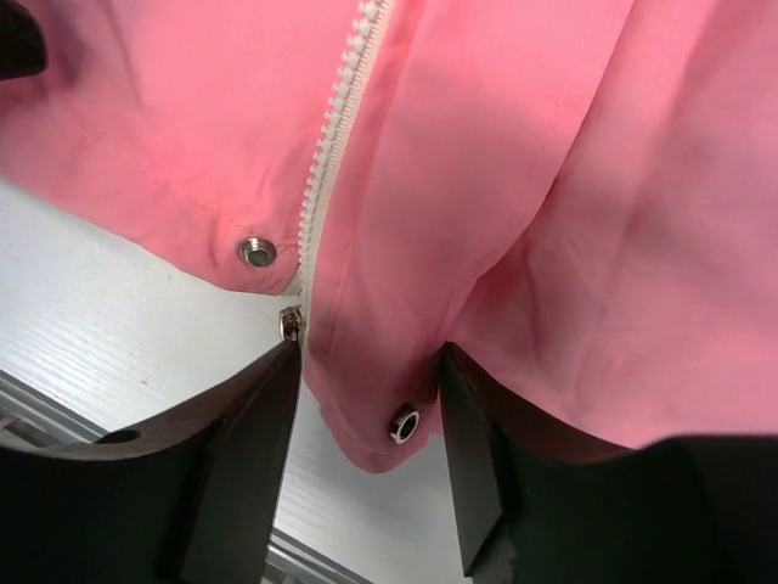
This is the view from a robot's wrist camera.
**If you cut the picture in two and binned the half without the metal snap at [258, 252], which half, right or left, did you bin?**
right

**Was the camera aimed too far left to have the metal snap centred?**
no

